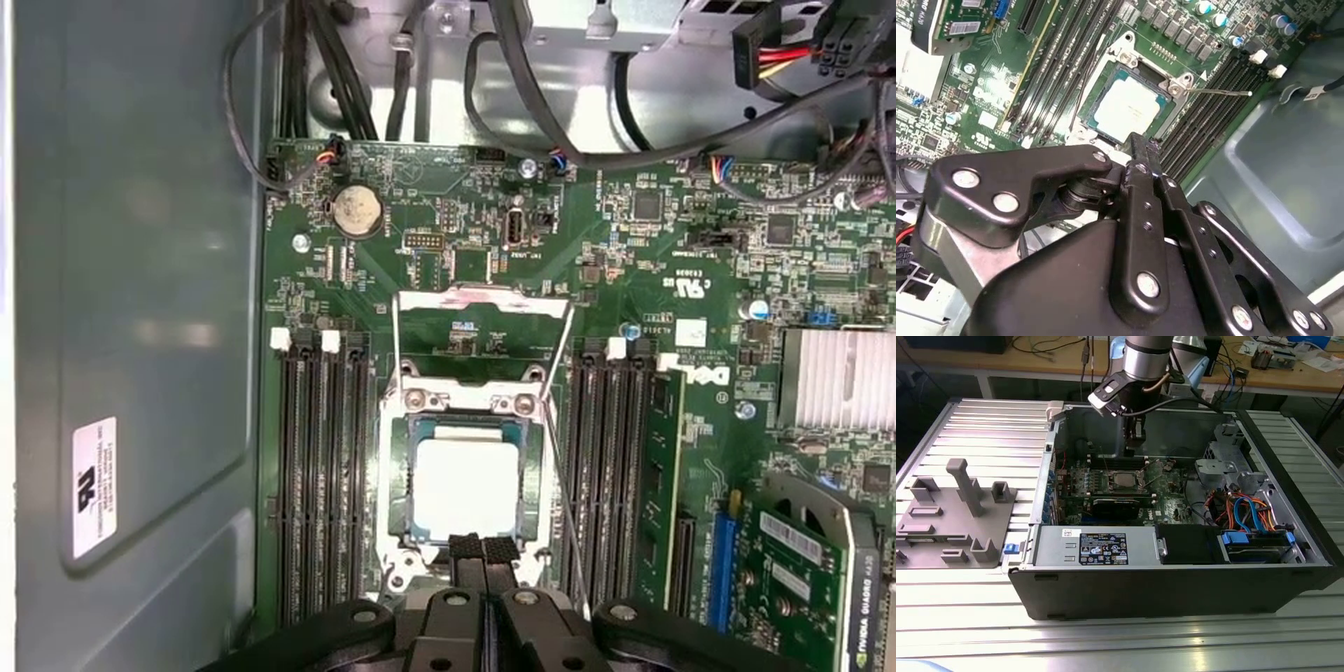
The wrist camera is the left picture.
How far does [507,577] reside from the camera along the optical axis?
13.1 cm

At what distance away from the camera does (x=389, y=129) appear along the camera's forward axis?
0.243 metres

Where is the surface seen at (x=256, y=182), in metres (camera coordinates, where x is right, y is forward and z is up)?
(-0.079, 0.227, 0.066)

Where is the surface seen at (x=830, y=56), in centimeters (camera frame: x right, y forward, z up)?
(10.5, 15.1, 7.9)

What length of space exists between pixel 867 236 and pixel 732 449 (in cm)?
10.8

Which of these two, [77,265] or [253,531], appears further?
[253,531]

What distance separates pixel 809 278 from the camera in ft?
0.778

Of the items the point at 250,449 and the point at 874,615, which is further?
the point at 250,449

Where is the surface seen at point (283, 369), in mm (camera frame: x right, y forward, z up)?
(-70, 234, -11)

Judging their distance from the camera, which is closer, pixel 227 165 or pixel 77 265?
pixel 77 265

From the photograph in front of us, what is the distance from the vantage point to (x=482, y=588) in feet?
0.410

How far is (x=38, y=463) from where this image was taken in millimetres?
111

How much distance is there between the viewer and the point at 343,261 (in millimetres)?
236

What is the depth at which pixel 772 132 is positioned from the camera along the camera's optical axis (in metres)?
0.247

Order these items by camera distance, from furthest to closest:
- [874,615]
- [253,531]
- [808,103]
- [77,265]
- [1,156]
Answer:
[253,531] > [808,103] > [874,615] > [77,265] > [1,156]

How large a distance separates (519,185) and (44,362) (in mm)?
181

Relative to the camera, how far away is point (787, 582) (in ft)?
0.644

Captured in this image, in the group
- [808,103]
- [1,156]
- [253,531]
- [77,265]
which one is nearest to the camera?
[1,156]

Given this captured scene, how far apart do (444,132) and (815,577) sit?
0.222 m

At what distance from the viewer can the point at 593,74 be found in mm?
244

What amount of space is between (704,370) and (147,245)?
0.711ft

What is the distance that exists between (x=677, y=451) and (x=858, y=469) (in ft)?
0.337

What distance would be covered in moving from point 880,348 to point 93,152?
0.942 ft
